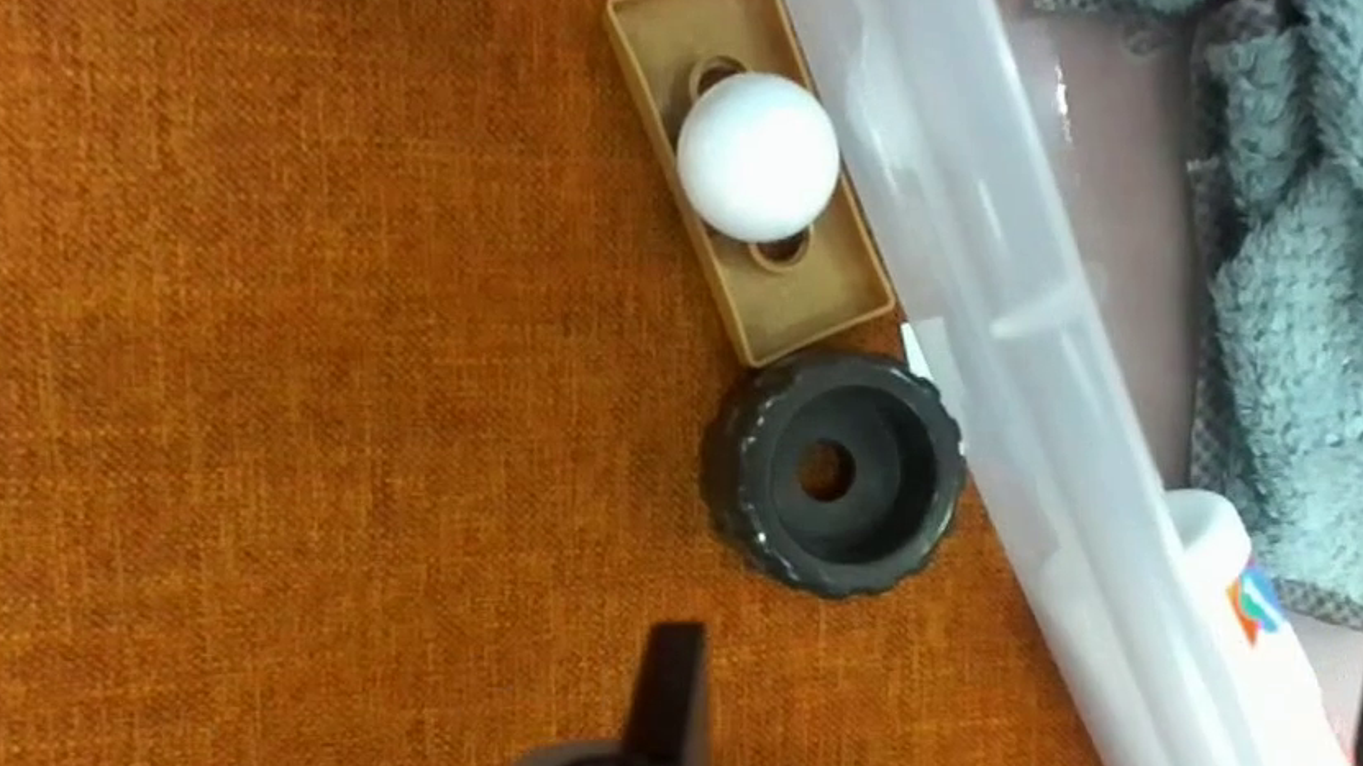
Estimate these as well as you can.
1. Scanning the image right to left, which of the white ball or the white bottle seen at (1301, 732) would the arm reach last?
A. the white bottle
B. the white ball
B
2. If the white ball were pushed toward the left edge of the photo, would it get horizontally farther from the white bottle seen at (1301, 732)?
A. no
B. yes
B
3. If the photo were read like a map with north at the top, which of the black knob or the white ball would be further south?
A. the white ball
B. the black knob
B
